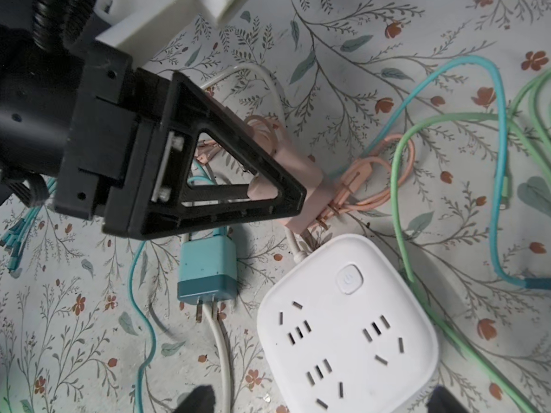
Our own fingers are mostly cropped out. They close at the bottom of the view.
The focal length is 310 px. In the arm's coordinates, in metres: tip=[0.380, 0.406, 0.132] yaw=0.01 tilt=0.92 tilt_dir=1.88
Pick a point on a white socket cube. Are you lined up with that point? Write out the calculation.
White socket cube: pixel (349, 334)
Spot straight below the gripper: (375, 384)
Gap right in the picture ≈ -0.014 m
Gap up in the picture ≈ 0.025 m
Picture right, in the arm's axes = (cos(yaw), sin(yaw)) = (cos(0.01), sin(0.01)) = (1.000, 0.010)
Picture up, in the arm's axes = (-sin(yaw), cos(yaw)) = (-0.010, 1.000)
Move = gap right × picture right + gap up × picture up = -0.014 × (1.000, 0.010) + 0.025 × (-0.010, 1.000) = (-0.014, 0.025) m
Goal = tip + move = (0.380, 0.406) + (-0.014, 0.025) = (0.366, 0.431) m
Length of the move = √((-0.014)² + 0.025²) = 0.029 m
Lined up (within 0.02 m)? 0.029 ≥ 0.02, so no
